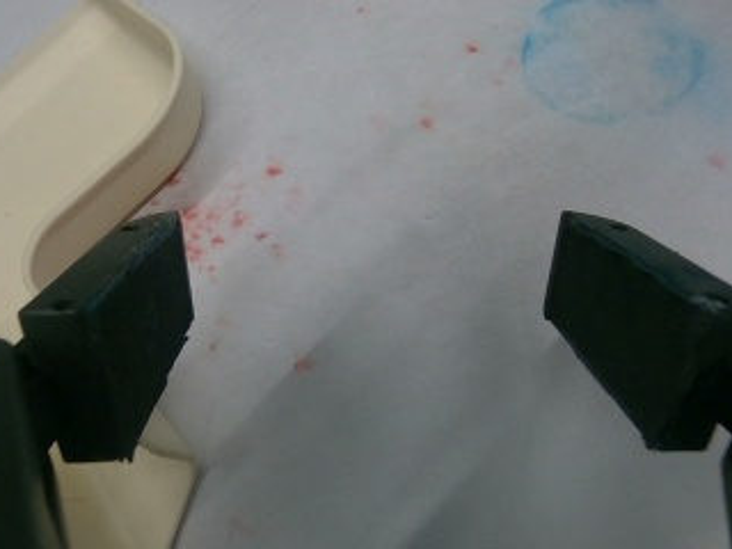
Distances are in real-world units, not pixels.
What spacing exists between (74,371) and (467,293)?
8.3 cm

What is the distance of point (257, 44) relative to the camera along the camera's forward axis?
0.166 meters

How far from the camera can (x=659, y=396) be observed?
7.1 cm

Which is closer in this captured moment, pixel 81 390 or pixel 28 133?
pixel 81 390

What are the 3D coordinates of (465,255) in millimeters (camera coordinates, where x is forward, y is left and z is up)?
(123, -24, 5)

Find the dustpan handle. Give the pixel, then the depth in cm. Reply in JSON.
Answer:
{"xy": [30, 195], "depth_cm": 15.7}

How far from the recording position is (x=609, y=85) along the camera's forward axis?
0.442ft

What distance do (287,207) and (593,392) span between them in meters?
0.088

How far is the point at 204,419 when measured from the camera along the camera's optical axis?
0.118 m

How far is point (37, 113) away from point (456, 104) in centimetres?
14.7

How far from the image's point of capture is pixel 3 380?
0.063m

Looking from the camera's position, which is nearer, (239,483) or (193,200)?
(239,483)

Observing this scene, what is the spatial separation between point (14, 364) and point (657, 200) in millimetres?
133

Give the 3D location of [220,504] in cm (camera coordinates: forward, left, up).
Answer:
(11.0, 3.3, -5.2)

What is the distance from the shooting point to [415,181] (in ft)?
0.439

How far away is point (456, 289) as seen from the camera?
12.0cm

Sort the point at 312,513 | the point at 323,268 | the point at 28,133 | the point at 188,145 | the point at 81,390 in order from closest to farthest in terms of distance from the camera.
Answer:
the point at 81,390 < the point at 312,513 < the point at 323,268 < the point at 188,145 < the point at 28,133

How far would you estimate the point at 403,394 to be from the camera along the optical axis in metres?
0.113
